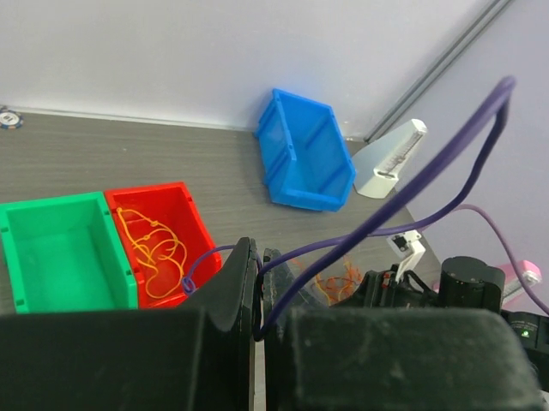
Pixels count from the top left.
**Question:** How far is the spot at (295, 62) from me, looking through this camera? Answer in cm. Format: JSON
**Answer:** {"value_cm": 75.3}

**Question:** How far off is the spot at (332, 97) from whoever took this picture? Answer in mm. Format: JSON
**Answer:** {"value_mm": 886}

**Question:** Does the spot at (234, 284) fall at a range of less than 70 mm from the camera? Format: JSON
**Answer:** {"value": false}

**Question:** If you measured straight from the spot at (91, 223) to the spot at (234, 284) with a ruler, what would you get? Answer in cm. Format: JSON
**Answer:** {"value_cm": 48.4}

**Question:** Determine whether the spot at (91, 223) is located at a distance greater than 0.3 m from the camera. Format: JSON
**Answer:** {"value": true}

